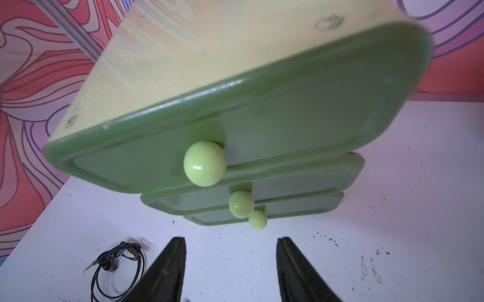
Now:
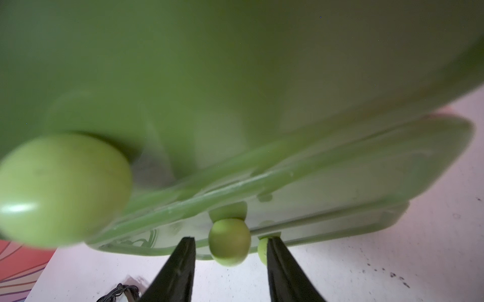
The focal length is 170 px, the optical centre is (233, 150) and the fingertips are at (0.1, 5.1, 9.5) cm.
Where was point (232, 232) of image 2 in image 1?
[244, 203]
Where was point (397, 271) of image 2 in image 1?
[333, 237]
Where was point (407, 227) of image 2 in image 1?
[343, 211]
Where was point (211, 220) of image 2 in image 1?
[229, 191]
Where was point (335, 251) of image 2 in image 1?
[298, 224]
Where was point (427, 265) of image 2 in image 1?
[350, 234]
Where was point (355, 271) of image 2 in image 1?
[308, 237]
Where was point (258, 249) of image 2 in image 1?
[249, 219]
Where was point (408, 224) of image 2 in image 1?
[344, 210]
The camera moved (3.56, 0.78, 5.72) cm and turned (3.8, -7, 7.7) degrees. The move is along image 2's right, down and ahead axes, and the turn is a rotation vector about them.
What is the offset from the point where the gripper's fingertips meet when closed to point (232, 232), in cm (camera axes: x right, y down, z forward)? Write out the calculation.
Match in image 1: (244, 203)
Lens distortion: small
With the camera's turn undone = (244, 203) rotated by (-3.8, 7, -7.7) degrees = (274, 213)
Disparity in x = 274 - 232 = 42 px
Pixels from centre = 274 - 233 = 41 px
Depth = (focal length * move right - pixels from centre * move ahead) / disparity = (170 * 3.56 - 41 * 5.72) / 42 = (605.2 - 234.52) / 42 = 370.68 / 42 = 8.8 cm
Right of the camera ~ -0.1 cm
Down from the camera ~ 4.0 cm
From the fingertips = (right, down, depth) - fingertips = (-0.1, 4.0, 8.8) - (0.1, 5.1, 9.5) = (-0.2, -1.1, -0.7) cm
Would the fingertips close on that exact spot? maybe
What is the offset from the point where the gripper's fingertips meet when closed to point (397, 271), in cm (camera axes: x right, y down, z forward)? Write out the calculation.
Match in image 1: (333, 237)
Lens distortion: small
With the camera's turn undone = (333, 237) rotated by (-3.8, 7, -7.7) degrees = (381, 243)
Disparity in y = 243 - 271 = -28 px
Pixels from centre = 243 - 150 = 93 px
Depth = (focal length * move down - pixels from centre * move ahead) / disparity = (170 * 0.78 - 93 * 5.72) / (-28) = (132.6 - 531.96) / (-28) = -399.36 / (-28) = 14.3 cm
Right of the camera ~ 13.9 cm
Down from the camera ~ 9.6 cm
From the fingertips = (right, down, depth) - fingertips = (13.9, 9.6, 14.3) - (0.1, 5.1, 9.5) = (13.8, 4.5, 4.8) cm
Would the fingertips close on that exact spot? no
